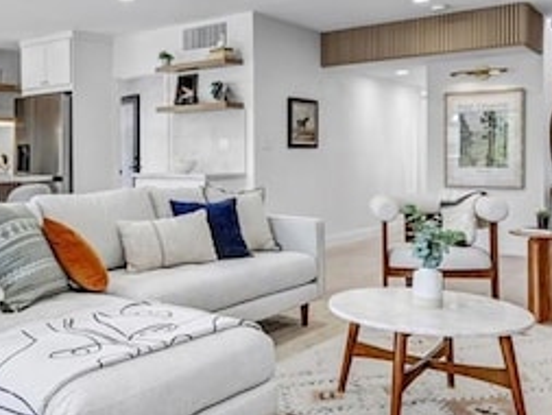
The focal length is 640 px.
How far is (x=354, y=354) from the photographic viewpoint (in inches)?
116

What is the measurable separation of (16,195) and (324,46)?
423cm

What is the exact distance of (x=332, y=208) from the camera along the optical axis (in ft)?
26.8

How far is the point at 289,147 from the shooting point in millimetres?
7223

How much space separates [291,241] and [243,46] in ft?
9.70

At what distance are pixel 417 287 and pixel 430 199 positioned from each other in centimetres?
226

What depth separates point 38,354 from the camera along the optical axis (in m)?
1.91

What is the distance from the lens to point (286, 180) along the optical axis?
7.22m

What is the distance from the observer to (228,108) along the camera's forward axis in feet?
21.9

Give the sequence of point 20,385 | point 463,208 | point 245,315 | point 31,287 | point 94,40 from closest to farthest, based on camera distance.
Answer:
point 20,385 < point 31,287 < point 245,315 < point 463,208 < point 94,40

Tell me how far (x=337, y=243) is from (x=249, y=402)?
594cm

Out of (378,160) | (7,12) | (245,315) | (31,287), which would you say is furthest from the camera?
(378,160)

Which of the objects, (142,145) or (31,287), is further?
(142,145)

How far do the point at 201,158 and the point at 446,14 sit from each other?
2948mm

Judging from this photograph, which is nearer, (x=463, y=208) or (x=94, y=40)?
(x=463, y=208)

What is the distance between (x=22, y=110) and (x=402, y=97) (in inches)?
220

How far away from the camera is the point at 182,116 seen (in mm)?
7338

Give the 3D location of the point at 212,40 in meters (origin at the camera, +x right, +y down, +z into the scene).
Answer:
(-0.71, -1.81, 6.82)

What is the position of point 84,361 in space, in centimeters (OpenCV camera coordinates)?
(-57, 45, 187)

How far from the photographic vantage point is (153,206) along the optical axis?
12.9 feet

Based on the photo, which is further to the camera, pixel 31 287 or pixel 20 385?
pixel 31 287

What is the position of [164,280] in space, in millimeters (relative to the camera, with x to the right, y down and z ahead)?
(-575, 364, 3222)

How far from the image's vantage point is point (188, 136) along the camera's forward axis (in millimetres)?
7281
